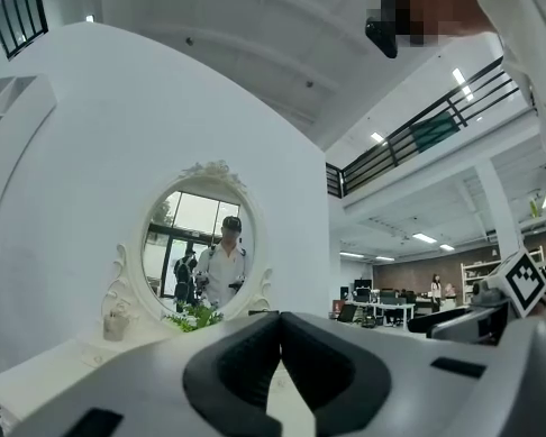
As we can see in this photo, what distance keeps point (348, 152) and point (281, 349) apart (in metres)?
6.137

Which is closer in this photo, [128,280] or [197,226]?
[128,280]

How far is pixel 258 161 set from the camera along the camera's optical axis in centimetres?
92.5

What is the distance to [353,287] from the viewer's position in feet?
16.541

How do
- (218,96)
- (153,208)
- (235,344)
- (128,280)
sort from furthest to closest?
(218,96), (153,208), (128,280), (235,344)

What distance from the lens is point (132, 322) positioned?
0.446 m

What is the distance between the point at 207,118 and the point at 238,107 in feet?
0.856

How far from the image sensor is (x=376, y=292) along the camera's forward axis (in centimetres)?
505.6

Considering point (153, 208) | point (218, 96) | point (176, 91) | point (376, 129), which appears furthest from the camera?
point (376, 129)

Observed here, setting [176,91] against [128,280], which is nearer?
[128,280]

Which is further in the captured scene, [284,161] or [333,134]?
[333,134]

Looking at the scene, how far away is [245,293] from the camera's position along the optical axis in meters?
0.646

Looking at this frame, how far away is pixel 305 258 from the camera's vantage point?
865mm

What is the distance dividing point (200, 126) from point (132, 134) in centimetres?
35.5

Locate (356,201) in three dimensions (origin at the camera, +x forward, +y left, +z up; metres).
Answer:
(3.155, -1.661, 0.347)

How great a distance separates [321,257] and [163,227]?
0.810 m

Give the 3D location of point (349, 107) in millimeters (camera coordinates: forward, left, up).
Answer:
(4002, -2100, 3113)

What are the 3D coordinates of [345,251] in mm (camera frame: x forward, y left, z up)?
(4958, -2256, -1008)

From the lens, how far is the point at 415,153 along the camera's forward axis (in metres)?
2.310

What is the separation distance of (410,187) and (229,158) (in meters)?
2.703

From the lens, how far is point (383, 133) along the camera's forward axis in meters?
4.338

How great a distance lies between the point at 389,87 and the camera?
10.270 feet

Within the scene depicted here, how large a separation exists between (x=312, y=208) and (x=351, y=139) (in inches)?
198.89
